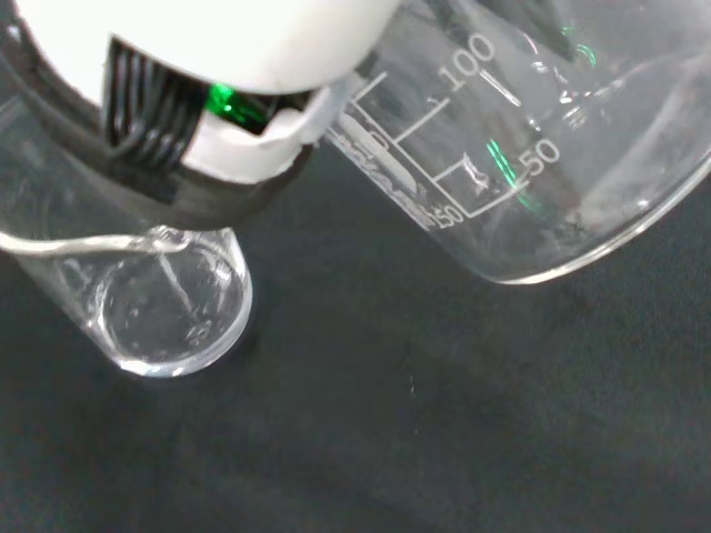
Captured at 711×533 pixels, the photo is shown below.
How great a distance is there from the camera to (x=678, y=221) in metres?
0.297

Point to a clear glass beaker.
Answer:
(532,146)

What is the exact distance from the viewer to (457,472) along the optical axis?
244mm

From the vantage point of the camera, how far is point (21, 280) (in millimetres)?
292

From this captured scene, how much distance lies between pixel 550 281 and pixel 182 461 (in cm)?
16.2

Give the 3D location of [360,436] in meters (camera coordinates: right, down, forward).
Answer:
(0.001, 0.063, 0.252)

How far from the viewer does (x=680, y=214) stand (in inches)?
11.76

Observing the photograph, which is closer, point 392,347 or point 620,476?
point 620,476

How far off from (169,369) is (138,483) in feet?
0.144

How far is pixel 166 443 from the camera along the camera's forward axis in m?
0.253

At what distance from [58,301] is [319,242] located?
0.365 ft

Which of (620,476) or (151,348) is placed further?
(151,348)

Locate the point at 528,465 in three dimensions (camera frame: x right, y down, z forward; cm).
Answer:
(6.1, 7.1, 24.4)

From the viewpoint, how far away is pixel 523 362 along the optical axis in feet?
0.869

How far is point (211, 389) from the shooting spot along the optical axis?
0.865 ft

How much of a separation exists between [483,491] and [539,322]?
0.236 feet

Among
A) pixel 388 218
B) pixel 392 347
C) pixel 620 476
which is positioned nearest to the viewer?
pixel 620 476

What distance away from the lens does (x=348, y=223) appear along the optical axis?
0.302m
